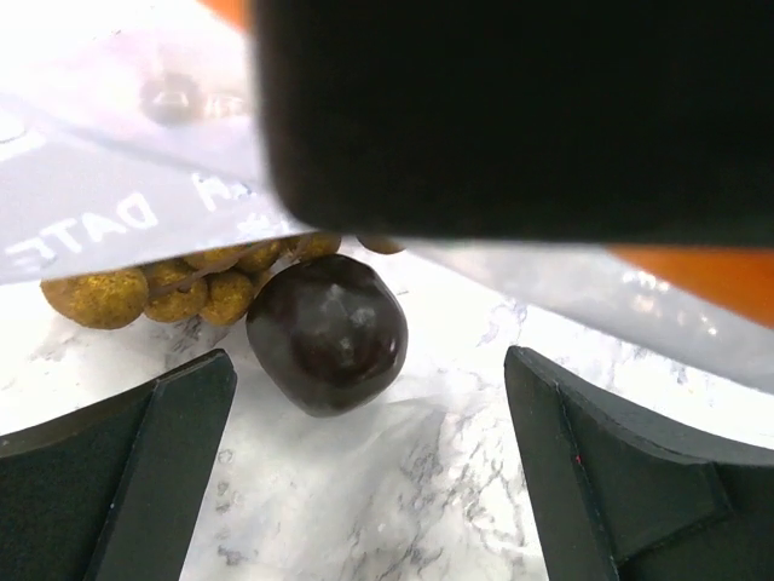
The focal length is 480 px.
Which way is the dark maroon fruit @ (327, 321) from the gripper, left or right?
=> Left.
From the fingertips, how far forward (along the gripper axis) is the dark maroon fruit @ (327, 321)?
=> 9 millimetres.
